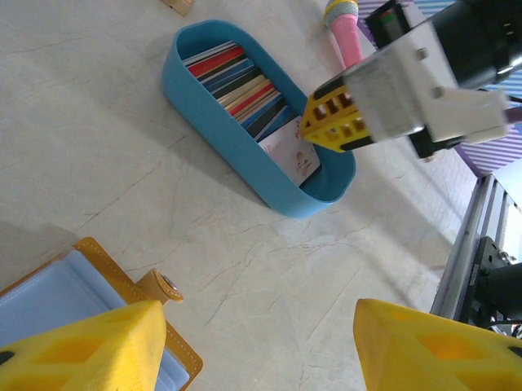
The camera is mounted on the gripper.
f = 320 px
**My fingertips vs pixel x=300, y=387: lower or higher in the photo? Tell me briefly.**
In the photo, the fingertips appear higher than pixel x=300, y=387.

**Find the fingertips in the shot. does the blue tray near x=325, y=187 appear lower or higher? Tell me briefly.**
In the shot, the blue tray near x=325, y=187 appears higher than the fingertips.

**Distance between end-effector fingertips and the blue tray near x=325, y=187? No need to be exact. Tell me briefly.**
23 centimetres in a straight line.

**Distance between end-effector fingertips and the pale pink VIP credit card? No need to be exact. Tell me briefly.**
22 centimetres in a straight line.

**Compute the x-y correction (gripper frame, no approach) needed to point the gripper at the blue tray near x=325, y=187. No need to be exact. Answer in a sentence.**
You'd move 7 centimetres right and 6 centimetres down.

